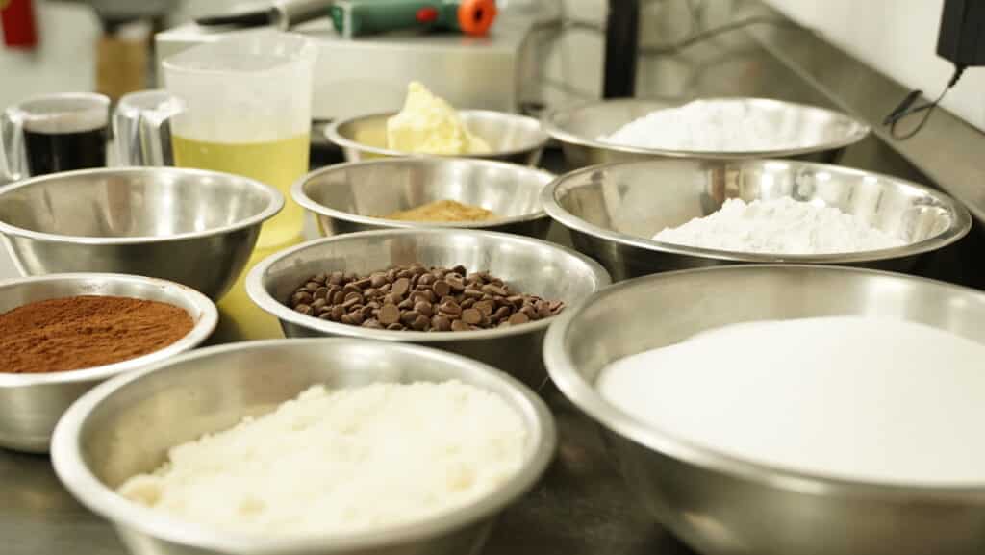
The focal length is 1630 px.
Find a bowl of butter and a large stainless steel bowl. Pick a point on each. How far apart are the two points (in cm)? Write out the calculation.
Bowl of butter: pixel (440, 133), depth ≈ 119.3 cm
Large stainless steel bowl: pixel (703, 189), depth ≈ 104.9 cm
Gap across the image ≈ 18.1 cm
Depth gap = 119.3 − 104.9 = 14.4 cm
Straight-line distance = √(gap across the image² + depth gap²) = √(18.1² + 14.4²) = 23.1 cm
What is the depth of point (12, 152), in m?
1.148
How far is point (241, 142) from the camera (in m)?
1.115
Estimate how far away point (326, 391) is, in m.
0.787
